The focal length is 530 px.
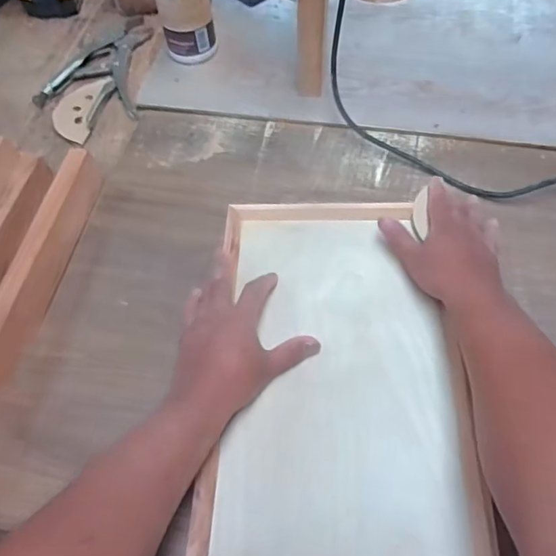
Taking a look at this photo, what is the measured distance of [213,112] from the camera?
0.704 metres

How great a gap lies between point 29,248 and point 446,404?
44.3 centimetres

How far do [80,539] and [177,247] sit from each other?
331mm

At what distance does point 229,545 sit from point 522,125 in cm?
57.6

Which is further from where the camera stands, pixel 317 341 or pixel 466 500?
pixel 317 341

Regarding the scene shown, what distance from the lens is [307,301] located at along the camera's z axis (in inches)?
21.31

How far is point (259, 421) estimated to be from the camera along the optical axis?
0.485 meters

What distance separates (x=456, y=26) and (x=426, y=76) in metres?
0.130

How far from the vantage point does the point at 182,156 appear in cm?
67.1

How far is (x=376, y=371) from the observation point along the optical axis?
502 millimetres

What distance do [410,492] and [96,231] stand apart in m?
0.421

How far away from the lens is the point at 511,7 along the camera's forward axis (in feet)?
2.579

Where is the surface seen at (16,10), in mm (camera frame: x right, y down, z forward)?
(-420, -430, 842)

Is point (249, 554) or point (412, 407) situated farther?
point (412, 407)

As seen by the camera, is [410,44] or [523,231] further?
[410,44]

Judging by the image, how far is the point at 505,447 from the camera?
364 mm

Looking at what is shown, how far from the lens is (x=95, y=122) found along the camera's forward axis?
0.714 m

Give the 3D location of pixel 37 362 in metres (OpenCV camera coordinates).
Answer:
(-0.240, 0.084, 0.542)

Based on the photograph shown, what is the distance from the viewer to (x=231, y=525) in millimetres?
449

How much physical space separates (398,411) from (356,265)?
0.153m

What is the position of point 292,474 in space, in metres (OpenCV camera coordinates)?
(0.013, 0.168, 0.466)

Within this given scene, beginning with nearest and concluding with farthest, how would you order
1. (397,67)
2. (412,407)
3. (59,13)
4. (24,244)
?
(412,407)
(24,244)
(397,67)
(59,13)

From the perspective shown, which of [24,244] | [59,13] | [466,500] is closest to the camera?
[466,500]
